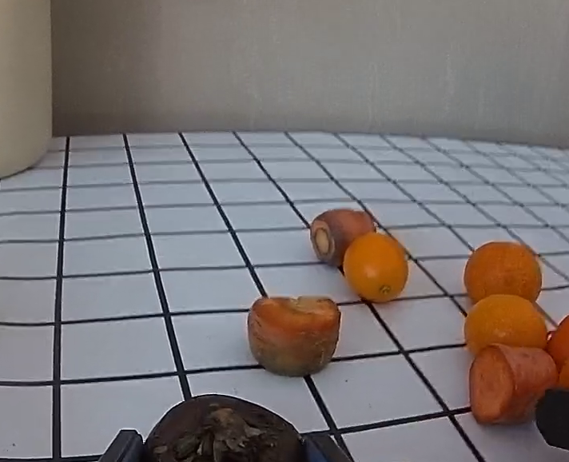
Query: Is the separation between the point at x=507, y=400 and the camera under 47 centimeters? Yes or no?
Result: Yes
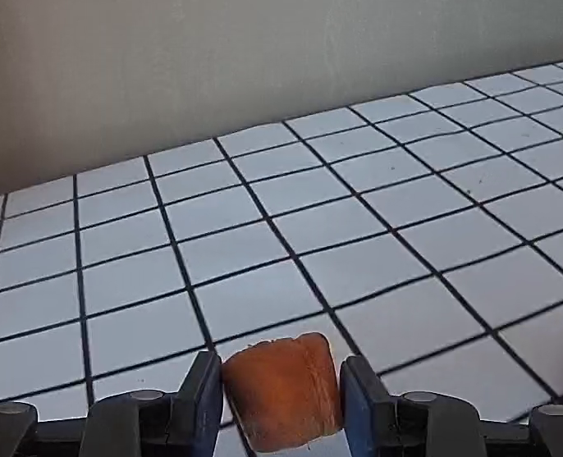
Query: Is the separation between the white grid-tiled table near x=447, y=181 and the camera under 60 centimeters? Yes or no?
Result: Yes
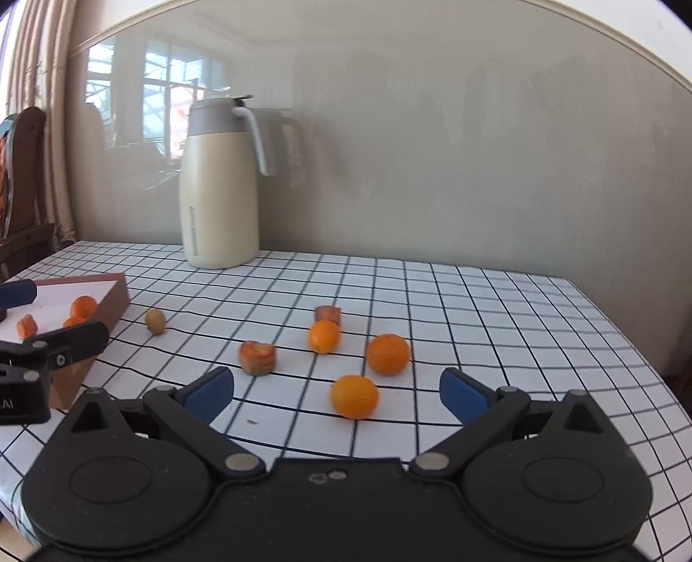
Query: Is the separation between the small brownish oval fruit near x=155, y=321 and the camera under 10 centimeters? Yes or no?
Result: No
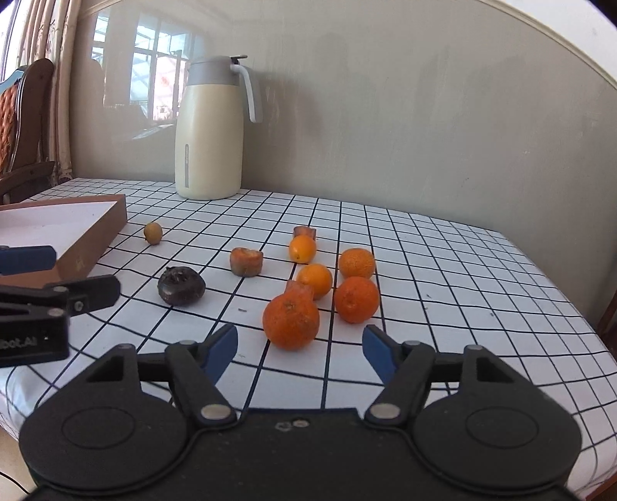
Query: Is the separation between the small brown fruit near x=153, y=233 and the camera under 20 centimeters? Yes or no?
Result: No
